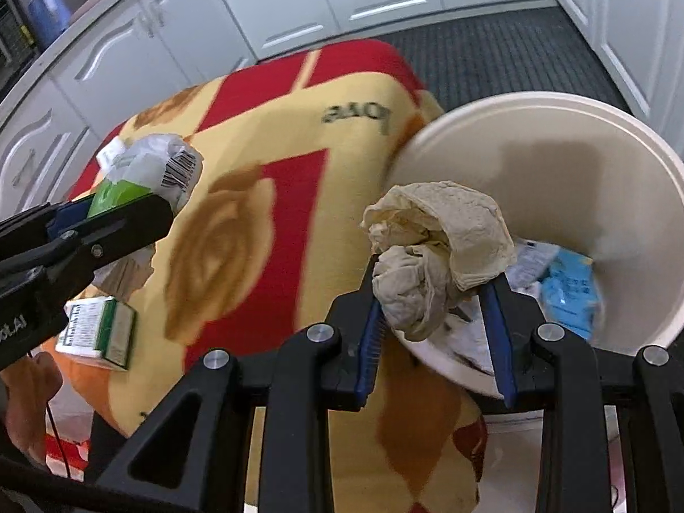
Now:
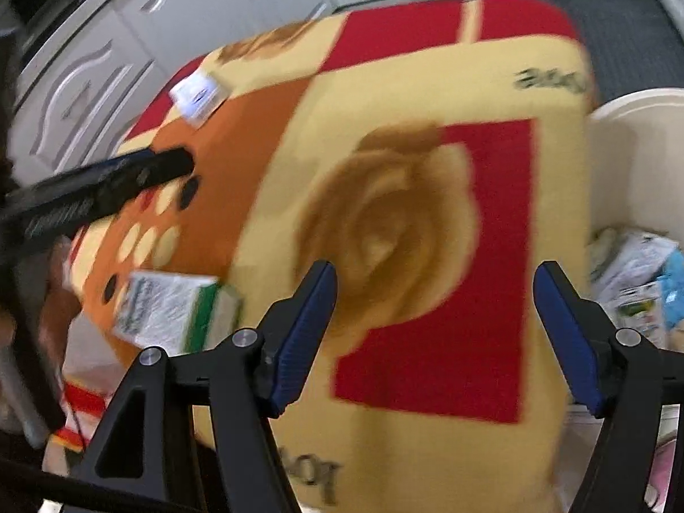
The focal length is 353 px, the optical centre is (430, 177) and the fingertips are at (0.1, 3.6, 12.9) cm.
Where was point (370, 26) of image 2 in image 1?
[237, 86]
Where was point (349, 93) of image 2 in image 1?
[213, 146]
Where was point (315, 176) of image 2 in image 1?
[183, 215]
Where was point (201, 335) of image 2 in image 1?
[106, 336]
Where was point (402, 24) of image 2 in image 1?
[258, 81]
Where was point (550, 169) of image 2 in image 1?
[331, 188]
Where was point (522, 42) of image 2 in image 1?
[337, 82]
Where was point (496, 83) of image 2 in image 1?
[310, 122]
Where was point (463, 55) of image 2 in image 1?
[292, 102]
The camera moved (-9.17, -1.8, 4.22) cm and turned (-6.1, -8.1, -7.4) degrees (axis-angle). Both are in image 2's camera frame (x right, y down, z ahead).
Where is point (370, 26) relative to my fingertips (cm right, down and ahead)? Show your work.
In image 1: (237, 86)
Lens distortion: too large to triangulate
Estimated depth: about 31.2 cm
Right of the camera: about -5.7 cm
Down from the camera: about -14.5 cm
Offset = (right, down, depth) - fingertips = (-5.7, -14.5, 31.2) - (0.1, 3.6, 12.9) = (-5.8, -18.1, 18.3) cm
Would closing now pinch that exact spot? no
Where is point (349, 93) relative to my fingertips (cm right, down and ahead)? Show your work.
In image 1: (213, 146)
Lens distortion: too large to triangulate
Estimated depth: about 25.5 cm
Right of the camera: about -6.1 cm
Down from the camera: about -6.3 cm
Offset = (right, down, depth) - fingertips = (-6.1, -6.3, 25.5) - (0.1, 3.6, 12.9) = (-6.2, -9.9, 12.6) cm
Would closing now pinch that exact spot? no
